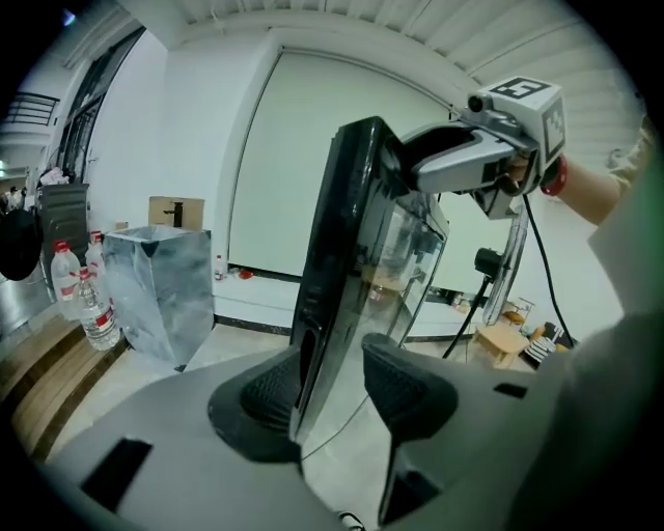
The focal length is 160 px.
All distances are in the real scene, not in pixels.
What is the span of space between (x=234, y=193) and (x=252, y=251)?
1.624 ft

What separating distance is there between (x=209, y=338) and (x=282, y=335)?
2.016 ft

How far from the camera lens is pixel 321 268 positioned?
96 mm

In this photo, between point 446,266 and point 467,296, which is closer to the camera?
point 446,266

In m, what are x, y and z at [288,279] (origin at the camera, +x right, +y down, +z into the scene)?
(-0.382, 0.108, 1.429)

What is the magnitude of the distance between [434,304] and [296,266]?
1.654m

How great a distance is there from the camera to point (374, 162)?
0.078 meters

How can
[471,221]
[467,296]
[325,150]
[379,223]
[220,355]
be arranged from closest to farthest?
[379,223], [220,355], [325,150], [471,221], [467,296]

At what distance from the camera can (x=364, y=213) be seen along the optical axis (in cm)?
8.6

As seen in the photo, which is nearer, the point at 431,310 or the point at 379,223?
the point at 379,223

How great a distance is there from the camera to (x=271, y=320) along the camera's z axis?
1.222 m

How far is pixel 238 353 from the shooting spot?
100.2cm

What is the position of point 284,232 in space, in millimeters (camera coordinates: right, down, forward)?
(-363, -282, 1215)

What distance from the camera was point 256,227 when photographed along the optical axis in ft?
3.846

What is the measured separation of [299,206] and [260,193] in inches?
12.71

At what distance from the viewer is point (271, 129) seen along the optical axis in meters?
0.945

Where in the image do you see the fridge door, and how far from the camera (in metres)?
(335, 240), 0.091 metres

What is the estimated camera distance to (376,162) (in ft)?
0.261
